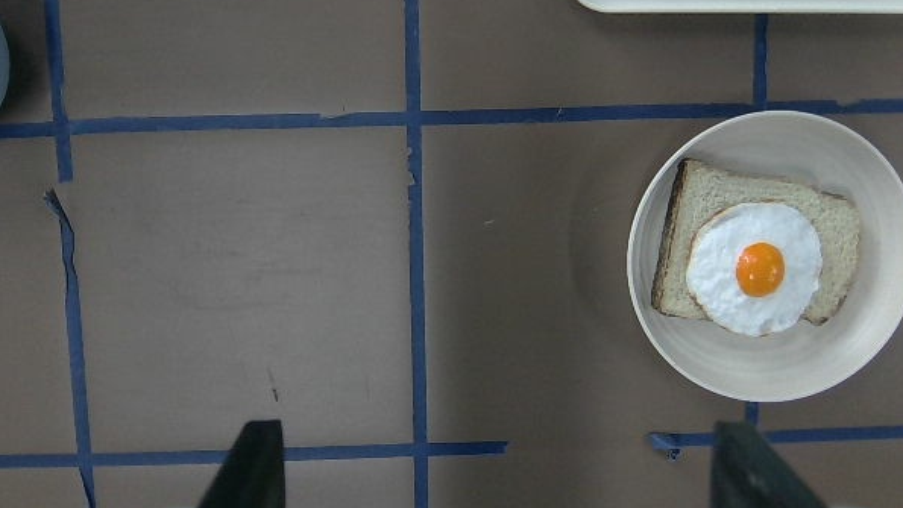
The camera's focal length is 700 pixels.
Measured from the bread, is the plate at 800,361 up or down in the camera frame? down
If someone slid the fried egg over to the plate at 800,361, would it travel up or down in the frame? down
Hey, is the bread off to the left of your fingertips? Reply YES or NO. NO
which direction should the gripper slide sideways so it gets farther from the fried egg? left
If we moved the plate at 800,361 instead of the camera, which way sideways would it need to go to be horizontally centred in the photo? left
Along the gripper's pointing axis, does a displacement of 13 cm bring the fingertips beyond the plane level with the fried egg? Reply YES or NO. NO
